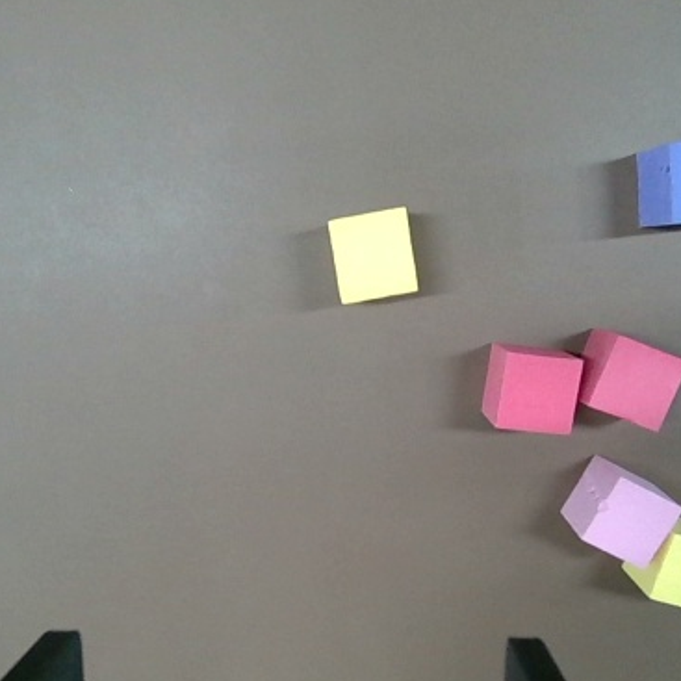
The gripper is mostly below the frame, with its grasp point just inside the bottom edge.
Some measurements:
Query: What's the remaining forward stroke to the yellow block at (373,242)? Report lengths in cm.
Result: 38.8 cm.
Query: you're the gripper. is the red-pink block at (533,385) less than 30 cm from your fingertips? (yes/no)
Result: No.
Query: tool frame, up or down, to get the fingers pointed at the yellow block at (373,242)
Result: Up.
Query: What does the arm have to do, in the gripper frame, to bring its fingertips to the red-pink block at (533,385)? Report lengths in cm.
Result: 15.8 cm to the right; 4.2 cm up; 39.4 cm forward.
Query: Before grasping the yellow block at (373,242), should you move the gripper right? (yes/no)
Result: Yes.
